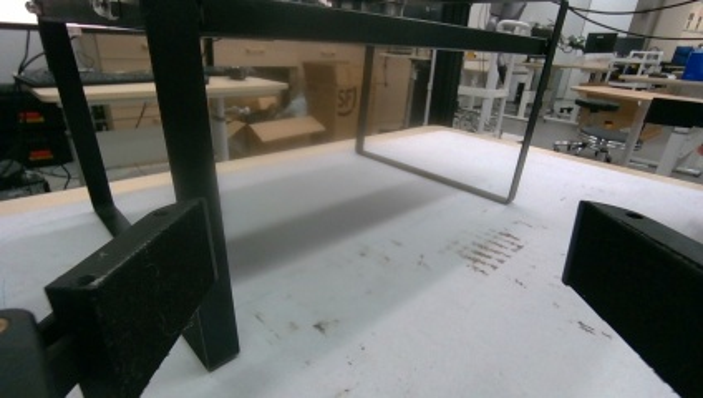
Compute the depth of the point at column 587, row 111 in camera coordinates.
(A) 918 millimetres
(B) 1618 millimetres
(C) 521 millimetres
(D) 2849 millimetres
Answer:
(D) 2849 millimetres
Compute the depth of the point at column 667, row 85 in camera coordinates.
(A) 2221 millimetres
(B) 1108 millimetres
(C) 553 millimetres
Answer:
(A) 2221 millimetres
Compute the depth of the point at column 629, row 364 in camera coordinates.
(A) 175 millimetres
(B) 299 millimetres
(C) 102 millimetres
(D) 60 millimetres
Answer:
(A) 175 millimetres
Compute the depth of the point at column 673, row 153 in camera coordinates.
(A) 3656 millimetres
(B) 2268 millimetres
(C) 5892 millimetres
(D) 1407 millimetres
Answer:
(B) 2268 millimetres
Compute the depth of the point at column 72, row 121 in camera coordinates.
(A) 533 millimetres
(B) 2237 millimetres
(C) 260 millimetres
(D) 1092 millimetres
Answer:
(C) 260 millimetres
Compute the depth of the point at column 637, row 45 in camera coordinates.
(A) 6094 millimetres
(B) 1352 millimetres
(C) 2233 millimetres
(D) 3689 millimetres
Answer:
(D) 3689 millimetres
